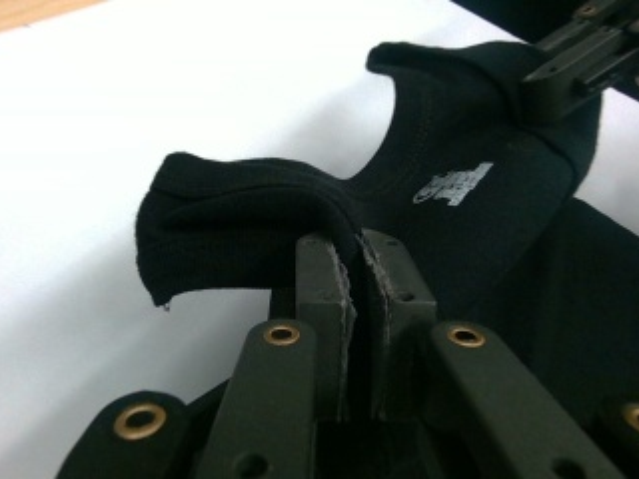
| pixel (x=470, y=166) observed depth | 17.1 cm. |
| farther of pixel (x=24, y=228) and pixel (x=488, y=368) | Pixel (x=24, y=228). |
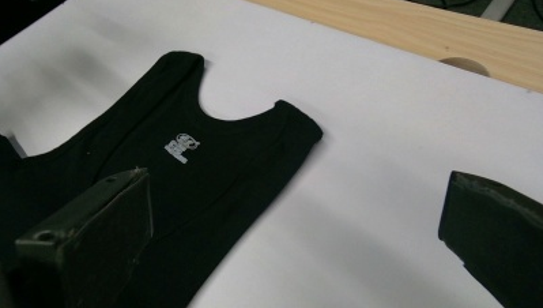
| pixel (x=66, y=158) observed depth | 27.8 cm. |
| farther of pixel (x=49, y=56) and pixel (x=66, y=165) | Pixel (x=49, y=56). |
